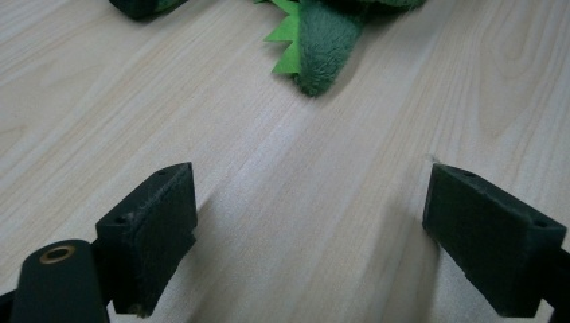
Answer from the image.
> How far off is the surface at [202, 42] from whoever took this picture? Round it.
0.15 meters
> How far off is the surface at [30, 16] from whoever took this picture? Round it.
0.16 meters
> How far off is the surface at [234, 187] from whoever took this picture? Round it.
0.11 meters
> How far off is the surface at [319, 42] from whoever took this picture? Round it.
0.13 meters
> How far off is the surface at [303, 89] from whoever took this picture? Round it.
0.13 meters
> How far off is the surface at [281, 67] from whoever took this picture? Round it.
0.13 meters
